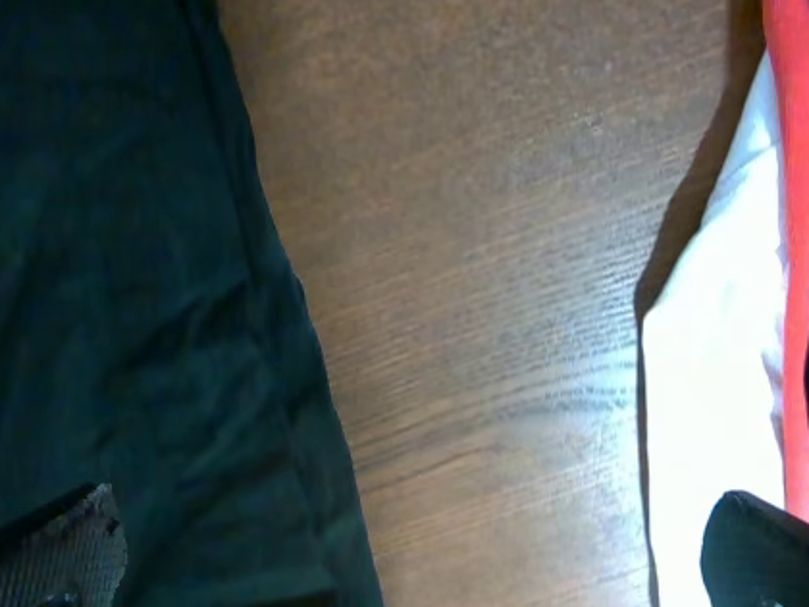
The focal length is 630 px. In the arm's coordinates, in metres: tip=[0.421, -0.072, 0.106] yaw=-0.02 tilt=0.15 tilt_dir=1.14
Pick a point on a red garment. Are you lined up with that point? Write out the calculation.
Red garment: pixel (800, 16)
Going straight down, the gripper lands at: (393, 291)
Error right in the picture ≈ 0.113 m
Error up in the picture ≈ 0.084 m
Picture right, in the arm's axes = (cos(yaw), sin(yaw)) = (cos(-0.02), sin(-0.02)) = (1.000, -0.020)
Picture up, in the arm's axes = (-sin(yaw), cos(yaw)) = (0.020, 1.000)
Move = error right × picture right + error up × picture up = 0.113 × (1.000, -0.020) + 0.084 × (0.020, 1.000) = (0.115, 0.082) m
Goal = tip + move = (0.421, -0.072) + (0.115, 0.082) = (0.536, 0.010) m
Length of the move = √(0.115² + 0.082²) = 0.141 m
Lined up (within 0.02 m)? 0.141 ≥ 0.02, so no
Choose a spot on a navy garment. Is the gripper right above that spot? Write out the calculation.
Navy garment: pixel (60, 342)
Going straight down, the gripper lands at: (393, 291)
Error right in the picture ≈ -0.112 m
Error up in the picture ≈ -0.017 m
Picture right, in the arm's axes = (cos(yaw), sin(yaw)) = (cos(-0.02), sin(-0.02)) = (1.000, -0.020)
Picture up, in the arm's axes = (-sin(yaw), cos(yaw)) = (0.020, 1.000)
Move = error right × picture right + error up × picture up = -0.112 × (1.000, -0.020) + (-0.017) × (0.020, 1.000) = (-0.112, -0.015) m
Goal = tip + move = (0.421, -0.072) + (-0.112, -0.015) = (0.309, -0.087) m
Length of the move = √((-0.112)² + (-0.015)²) = 0.113 m
Lined up (within 0.02 m)? 0.113 ≥ 0.02, so no
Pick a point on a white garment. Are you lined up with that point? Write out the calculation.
White garment: pixel (711, 332)
Going straight down, the gripper lands at: (393, 291)
Error right in the picture ≈ 0.109 m
Error up in the picture ≈ -0.014 m
Picture right, in the arm's axes = (cos(yaw), sin(yaw)) = (cos(-0.02), sin(-0.02)) = (1.000, -0.020)
Picture up, in the arm's axes = (-sin(yaw), cos(yaw)) = (0.020, 1.000)
Move = error right × picture right + error up × picture up = 0.109 × (1.000, -0.020) + (-0.014) × (0.020, 1.000) = (0.109, -0.016) m
Goal = tip + move = (0.421, -0.072) + (0.109, -0.016) = (0.530, -0.088) m
Length of the move = √(0.109² + (-0.016)²) = 0.110 m
Lined up (within 0.02 m)? 0.110 ≥ 0.02, so no
